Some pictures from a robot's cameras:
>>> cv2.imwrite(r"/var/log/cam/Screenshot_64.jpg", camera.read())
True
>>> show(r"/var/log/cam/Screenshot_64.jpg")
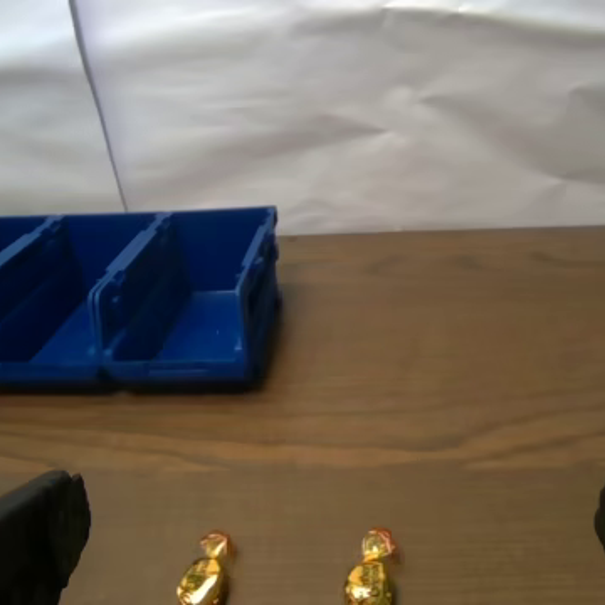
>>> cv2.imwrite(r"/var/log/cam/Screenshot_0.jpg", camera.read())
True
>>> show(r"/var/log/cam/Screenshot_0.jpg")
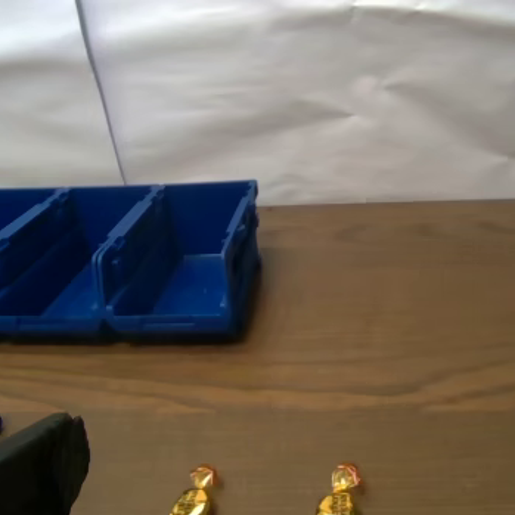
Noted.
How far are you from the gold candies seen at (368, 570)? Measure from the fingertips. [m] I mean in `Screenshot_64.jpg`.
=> 0.179
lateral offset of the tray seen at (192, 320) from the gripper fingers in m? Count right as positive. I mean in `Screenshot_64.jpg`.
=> -0.140
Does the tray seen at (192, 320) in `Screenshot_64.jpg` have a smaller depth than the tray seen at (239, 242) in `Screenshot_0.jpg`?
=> no
